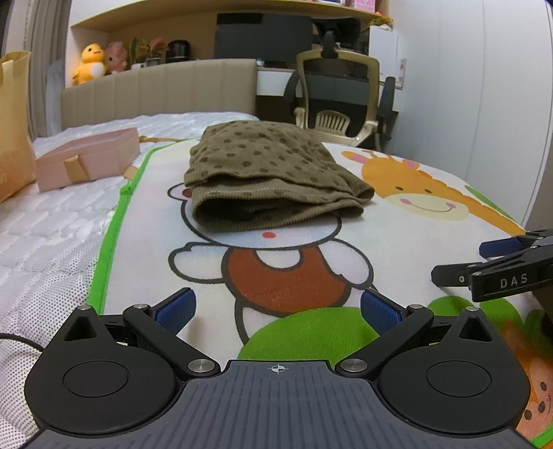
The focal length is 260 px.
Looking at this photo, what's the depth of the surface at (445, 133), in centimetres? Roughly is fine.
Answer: The depth is 99 centimetres.
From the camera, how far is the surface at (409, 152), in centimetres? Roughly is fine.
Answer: I'd say 137 centimetres.
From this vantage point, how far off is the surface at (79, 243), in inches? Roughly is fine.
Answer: That's 8 inches.
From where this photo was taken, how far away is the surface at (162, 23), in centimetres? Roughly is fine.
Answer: Roughly 144 centimetres.
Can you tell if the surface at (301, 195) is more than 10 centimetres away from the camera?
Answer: yes
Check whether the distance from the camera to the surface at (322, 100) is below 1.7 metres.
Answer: yes
